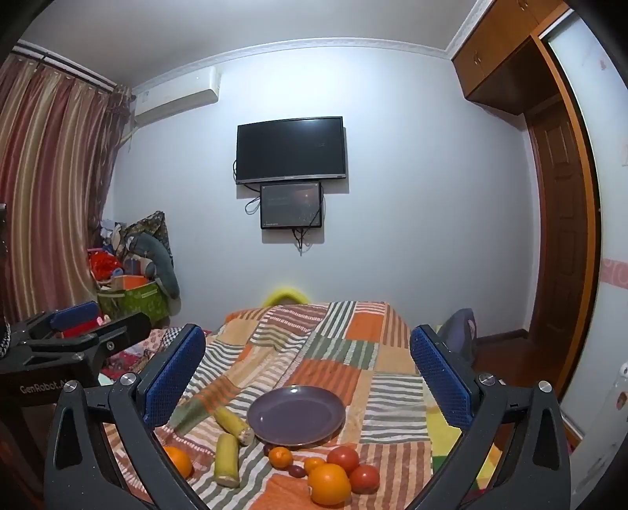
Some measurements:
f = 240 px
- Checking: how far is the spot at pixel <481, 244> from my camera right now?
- 1.45 meters.
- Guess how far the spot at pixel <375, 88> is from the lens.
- 1.40 meters.
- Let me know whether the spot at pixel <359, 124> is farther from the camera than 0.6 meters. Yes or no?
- Yes.
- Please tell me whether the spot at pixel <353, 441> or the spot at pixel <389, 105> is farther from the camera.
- The spot at pixel <389, 105>.
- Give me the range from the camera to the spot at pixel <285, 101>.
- 1.48 meters.
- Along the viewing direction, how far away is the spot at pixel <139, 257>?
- 1.49 meters.
